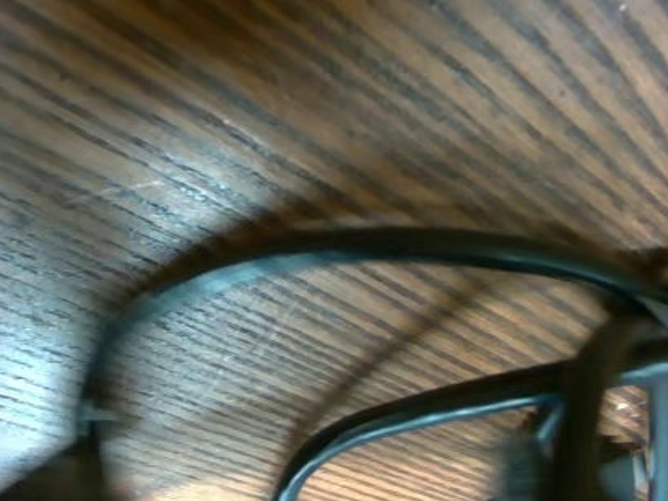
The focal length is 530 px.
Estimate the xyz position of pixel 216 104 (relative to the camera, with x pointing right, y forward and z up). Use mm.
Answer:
(-14, 61, 17)

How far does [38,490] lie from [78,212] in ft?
0.12

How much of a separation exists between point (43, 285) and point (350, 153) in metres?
0.05

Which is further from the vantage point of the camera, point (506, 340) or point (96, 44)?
point (506, 340)

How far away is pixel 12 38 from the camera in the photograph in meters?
0.05

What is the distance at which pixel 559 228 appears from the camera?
0.08 meters

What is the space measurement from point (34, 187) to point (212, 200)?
22mm

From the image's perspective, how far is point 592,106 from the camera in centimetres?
6.6

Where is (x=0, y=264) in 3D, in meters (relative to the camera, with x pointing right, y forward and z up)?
(-0.046, 0.071, -0.002)

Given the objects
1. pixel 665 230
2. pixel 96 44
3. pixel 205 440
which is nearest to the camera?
pixel 96 44

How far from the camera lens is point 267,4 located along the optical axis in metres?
0.06

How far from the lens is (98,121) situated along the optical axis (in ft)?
0.20

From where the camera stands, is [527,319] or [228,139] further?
[527,319]

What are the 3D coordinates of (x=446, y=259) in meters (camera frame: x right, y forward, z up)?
(0.016, 0.077, -0.001)

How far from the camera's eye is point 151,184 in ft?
0.22

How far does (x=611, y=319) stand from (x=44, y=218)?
0.290ft

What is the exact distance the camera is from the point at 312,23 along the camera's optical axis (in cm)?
5.6

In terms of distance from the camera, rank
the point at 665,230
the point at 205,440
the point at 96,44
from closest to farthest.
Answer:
the point at 96,44 < the point at 665,230 < the point at 205,440

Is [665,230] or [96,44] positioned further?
[665,230]

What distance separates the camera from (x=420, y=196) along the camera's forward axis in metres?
0.07

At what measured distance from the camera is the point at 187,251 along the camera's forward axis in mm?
73

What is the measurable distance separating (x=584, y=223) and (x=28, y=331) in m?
0.08

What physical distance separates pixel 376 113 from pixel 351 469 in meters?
0.08
